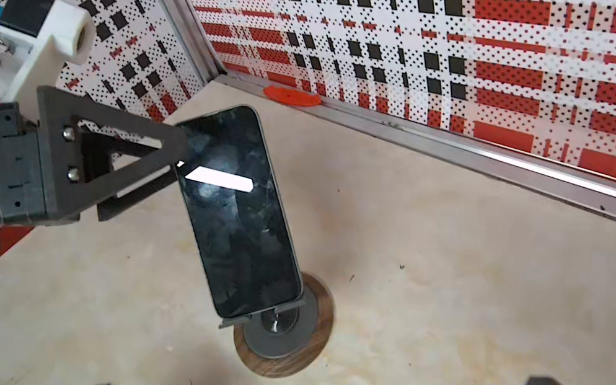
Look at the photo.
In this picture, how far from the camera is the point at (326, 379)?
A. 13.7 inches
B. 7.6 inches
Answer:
A. 13.7 inches
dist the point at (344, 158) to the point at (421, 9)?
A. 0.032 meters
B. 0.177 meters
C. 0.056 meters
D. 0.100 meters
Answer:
B. 0.177 meters
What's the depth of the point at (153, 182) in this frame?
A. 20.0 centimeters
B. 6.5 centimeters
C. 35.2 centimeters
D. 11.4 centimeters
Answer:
C. 35.2 centimeters
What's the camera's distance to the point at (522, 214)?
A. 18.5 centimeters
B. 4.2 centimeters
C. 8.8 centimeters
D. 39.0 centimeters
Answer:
D. 39.0 centimeters
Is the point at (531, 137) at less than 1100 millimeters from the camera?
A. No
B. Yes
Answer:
B. Yes
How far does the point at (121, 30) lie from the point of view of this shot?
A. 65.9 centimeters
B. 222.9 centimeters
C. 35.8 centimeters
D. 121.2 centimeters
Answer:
A. 65.9 centimeters
